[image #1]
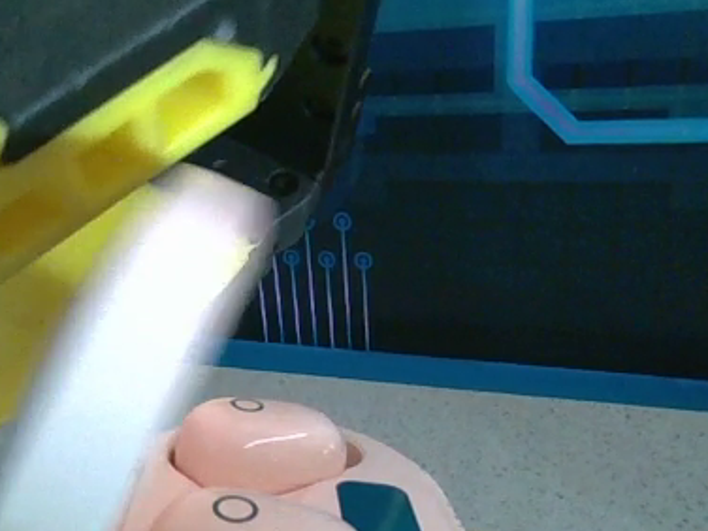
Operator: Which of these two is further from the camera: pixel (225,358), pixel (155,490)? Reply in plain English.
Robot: Pixel (225,358) is further.
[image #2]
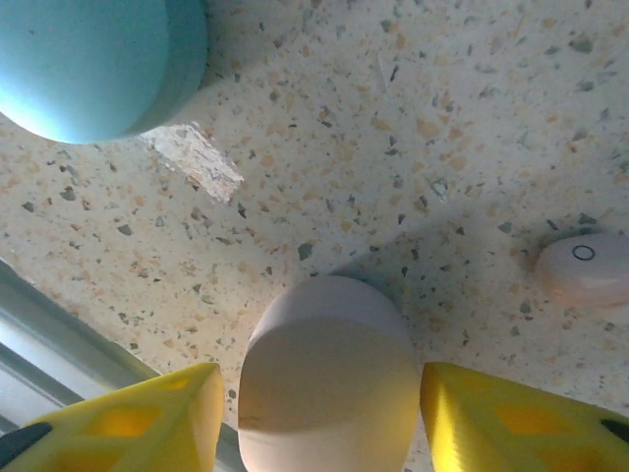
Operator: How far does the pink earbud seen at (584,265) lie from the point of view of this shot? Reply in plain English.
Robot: Close to 8.3 cm.
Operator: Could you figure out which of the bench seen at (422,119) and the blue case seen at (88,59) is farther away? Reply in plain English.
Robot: The bench is the farther one.
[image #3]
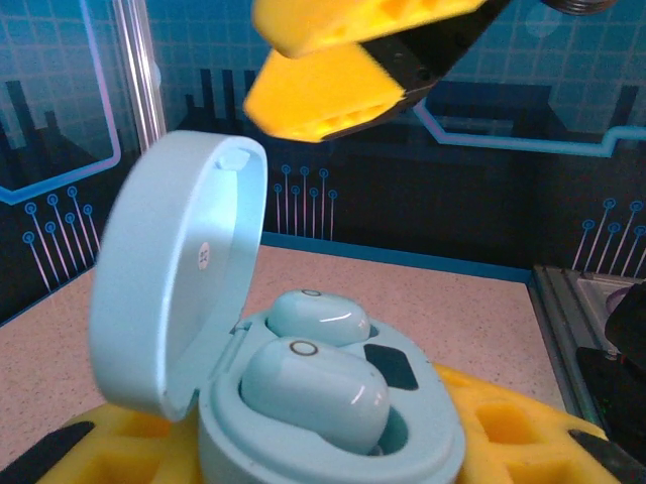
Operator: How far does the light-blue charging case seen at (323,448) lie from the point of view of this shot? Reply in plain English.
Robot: I'd estimate 4.7 cm.
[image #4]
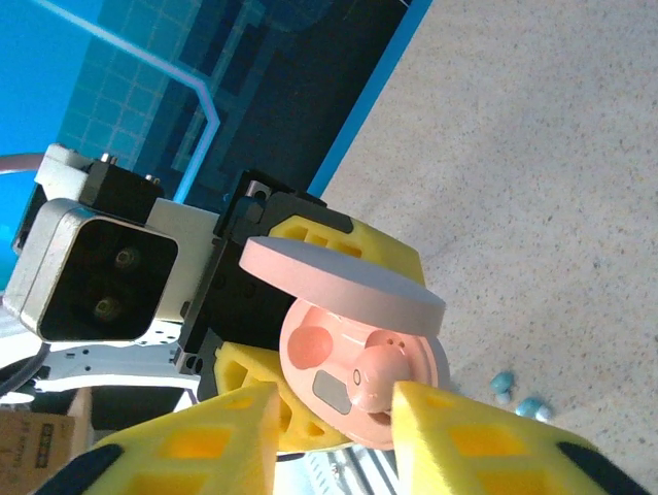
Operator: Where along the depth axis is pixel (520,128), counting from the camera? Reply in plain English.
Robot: Estimated at 44.6 cm.
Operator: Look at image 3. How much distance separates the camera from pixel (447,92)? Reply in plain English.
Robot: 59.9 cm.
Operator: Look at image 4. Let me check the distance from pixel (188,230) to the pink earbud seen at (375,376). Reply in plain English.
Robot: Roughly 10.8 cm in a straight line.
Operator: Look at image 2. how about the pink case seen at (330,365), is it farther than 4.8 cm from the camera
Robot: yep
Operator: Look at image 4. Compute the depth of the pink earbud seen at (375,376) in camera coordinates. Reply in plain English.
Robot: Roughly 10.7 cm from the viewpoint.
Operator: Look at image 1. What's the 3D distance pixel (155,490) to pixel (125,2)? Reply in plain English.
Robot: Approximately 4.9 cm.
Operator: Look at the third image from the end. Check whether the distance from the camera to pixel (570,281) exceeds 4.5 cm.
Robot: yep
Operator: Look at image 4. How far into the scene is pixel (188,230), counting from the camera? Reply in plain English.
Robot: That's 17.4 cm.
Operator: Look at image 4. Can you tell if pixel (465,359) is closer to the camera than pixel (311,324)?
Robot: nope
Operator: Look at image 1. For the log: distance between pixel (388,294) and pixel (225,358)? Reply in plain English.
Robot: I get 17.9 cm.
